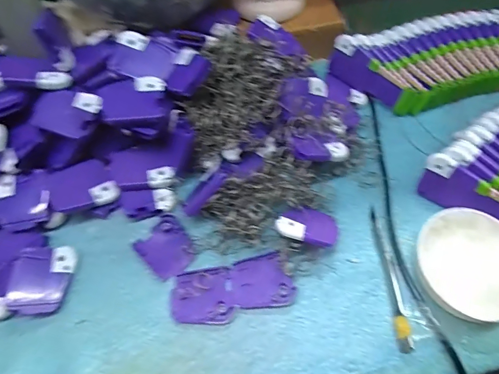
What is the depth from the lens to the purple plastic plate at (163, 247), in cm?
38.4
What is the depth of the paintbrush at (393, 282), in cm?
37.0
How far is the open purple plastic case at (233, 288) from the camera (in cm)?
36.3
